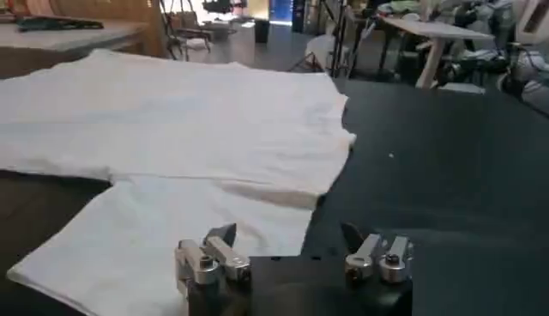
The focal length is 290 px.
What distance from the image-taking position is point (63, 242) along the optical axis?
21.3cm

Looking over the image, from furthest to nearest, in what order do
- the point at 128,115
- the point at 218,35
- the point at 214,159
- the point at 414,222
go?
the point at 218,35 → the point at 128,115 → the point at 214,159 → the point at 414,222

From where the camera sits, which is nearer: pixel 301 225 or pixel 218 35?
pixel 301 225

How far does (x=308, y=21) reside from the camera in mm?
5924

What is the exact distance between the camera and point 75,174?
0.29 metres

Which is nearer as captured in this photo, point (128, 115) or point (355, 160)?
point (355, 160)

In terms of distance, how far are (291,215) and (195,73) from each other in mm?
479

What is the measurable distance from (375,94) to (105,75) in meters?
0.56

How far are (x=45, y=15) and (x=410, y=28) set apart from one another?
1868 mm

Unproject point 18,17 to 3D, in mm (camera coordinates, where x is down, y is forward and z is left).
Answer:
(-606, 1178, 1081)

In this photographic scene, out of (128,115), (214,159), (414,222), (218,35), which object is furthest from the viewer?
(218,35)

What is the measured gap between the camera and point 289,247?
228mm

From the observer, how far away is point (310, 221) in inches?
10.16

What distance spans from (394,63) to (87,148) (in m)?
4.19

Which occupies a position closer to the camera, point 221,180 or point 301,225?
point 301,225

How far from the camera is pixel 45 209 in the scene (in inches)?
9.83

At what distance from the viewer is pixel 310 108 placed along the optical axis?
481mm

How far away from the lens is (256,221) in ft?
0.83

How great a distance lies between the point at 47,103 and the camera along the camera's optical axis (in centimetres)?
44.7

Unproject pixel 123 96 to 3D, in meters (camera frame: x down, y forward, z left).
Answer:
(-0.115, 0.488, 0.268)

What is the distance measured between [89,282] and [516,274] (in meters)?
0.32

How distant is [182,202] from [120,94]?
1.080 ft

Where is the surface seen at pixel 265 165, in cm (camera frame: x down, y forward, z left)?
(0.2, 32.8, 1.4)
